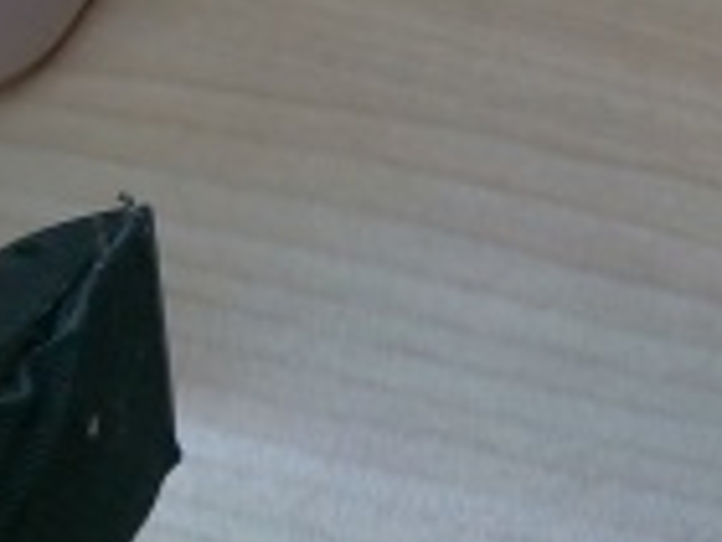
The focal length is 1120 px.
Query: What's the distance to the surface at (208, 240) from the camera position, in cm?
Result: Its depth is about 17.1 cm.
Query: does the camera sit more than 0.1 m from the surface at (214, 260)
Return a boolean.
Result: True
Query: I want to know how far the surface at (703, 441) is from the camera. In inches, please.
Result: Roughly 5.8 in.
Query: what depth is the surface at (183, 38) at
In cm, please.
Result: Around 18.9 cm.
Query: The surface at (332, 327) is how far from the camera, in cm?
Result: Around 16.2 cm.
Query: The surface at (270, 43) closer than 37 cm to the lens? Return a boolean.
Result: True
